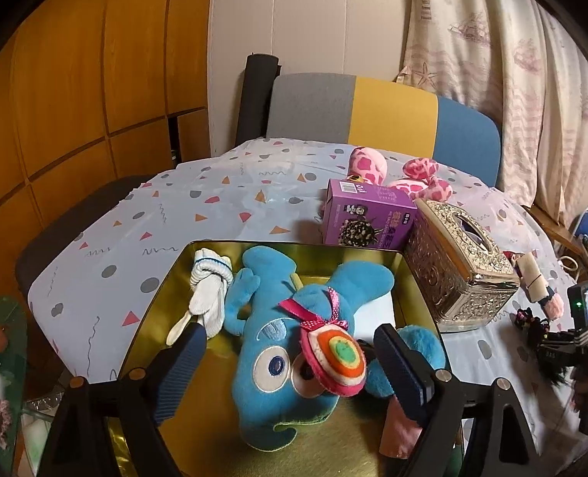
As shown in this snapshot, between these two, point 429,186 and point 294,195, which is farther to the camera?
point 294,195

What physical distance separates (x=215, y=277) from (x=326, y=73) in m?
1.052

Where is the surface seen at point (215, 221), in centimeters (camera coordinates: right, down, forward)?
(-14.3, -3.3, 41.5)

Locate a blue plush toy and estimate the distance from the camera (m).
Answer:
(292, 337), 0.164 m

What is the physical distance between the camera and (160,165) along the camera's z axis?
3.298ft

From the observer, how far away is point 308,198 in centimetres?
49.2

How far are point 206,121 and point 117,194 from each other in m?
0.957

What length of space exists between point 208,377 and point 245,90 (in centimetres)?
125.3

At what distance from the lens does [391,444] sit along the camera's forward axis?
11.9 cm

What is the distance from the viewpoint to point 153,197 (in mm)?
504

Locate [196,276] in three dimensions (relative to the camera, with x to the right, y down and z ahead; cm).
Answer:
(-10.7, 4.0, 24.1)

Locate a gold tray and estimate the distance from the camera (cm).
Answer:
(164, 295), 22.0 cm

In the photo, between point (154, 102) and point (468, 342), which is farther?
point (154, 102)

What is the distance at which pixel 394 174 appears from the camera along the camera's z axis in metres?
0.661

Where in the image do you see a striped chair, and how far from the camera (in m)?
(384, 106), 0.841 m

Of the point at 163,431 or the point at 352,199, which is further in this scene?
the point at 352,199

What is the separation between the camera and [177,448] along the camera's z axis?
12.2cm

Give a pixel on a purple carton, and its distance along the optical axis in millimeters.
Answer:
[368, 221], 295 millimeters

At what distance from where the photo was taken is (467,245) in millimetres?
214

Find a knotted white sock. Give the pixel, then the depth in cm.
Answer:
(208,292), 23.4 cm

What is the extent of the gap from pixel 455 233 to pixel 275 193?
36.1 centimetres

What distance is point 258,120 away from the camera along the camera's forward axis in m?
1.069
